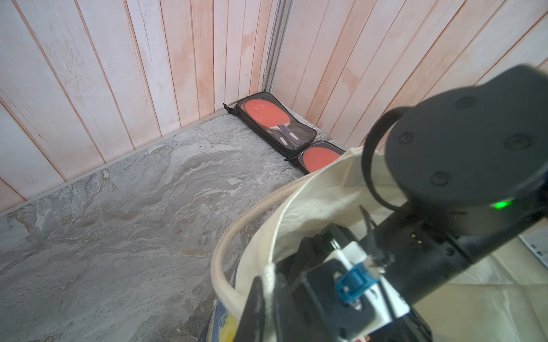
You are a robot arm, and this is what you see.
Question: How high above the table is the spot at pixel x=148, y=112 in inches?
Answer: 2.3

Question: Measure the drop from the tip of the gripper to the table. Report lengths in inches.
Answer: 11.4

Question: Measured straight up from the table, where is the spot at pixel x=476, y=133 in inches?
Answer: 14.2

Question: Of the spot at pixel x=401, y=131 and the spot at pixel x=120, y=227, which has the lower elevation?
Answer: spot at pixel x=120, y=227

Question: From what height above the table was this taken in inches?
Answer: 15.5

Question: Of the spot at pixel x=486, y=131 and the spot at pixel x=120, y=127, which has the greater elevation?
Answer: spot at pixel x=486, y=131

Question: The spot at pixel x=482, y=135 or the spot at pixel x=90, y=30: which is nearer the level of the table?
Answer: spot at pixel x=90, y=30

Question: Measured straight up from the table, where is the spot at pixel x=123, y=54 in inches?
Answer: 7.2

